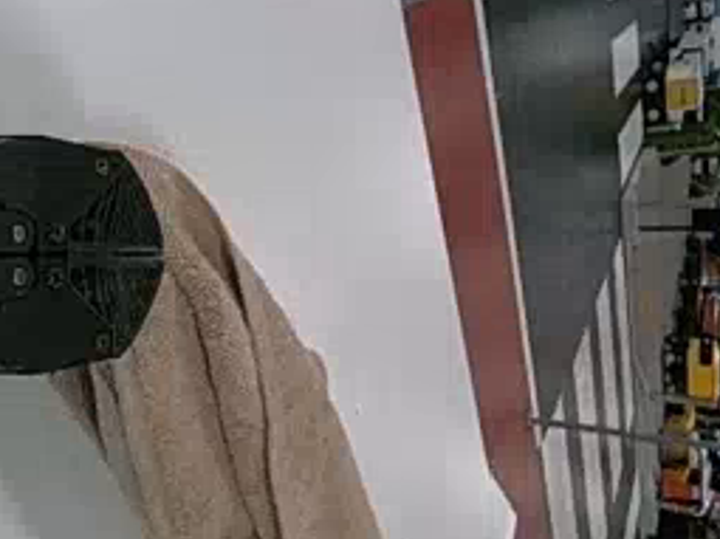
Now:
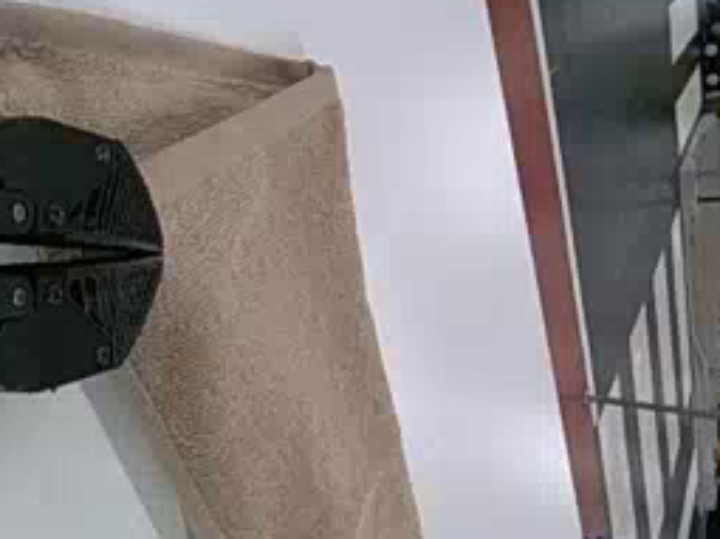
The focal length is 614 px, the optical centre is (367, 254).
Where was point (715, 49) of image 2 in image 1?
[656, 86]
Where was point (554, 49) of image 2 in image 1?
[501, 78]
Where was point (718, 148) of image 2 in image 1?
[659, 180]
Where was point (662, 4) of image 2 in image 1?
[605, 41]
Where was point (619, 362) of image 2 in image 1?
[563, 384]
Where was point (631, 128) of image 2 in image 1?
[576, 159]
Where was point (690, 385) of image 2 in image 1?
[632, 408]
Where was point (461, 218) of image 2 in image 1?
[366, 206]
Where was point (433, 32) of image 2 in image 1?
[335, 7]
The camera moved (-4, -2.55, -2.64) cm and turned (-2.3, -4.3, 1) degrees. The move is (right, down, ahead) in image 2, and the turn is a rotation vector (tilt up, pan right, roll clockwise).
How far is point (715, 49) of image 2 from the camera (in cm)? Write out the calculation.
Same point in image 1: (656, 86)
Lens distortion: small
Without the rotation = (656, 86) rotated by (2.3, 4.3, -1) degrees = (715, 46)
Shift in y = 46 - 49 = -3 px, too small to triangulate
Estimated depth ≈ 790.1 cm
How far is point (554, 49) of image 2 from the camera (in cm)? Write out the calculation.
Same point in image 1: (501, 78)
Lens distortion: small
Without the rotation = (501, 78) rotated by (2.3, 4.3, -1) degrees = (549, 44)
Shift in x = 549 - 554 = -5 px, too small to triangulate
Estimated depth ≈ 316.7 cm
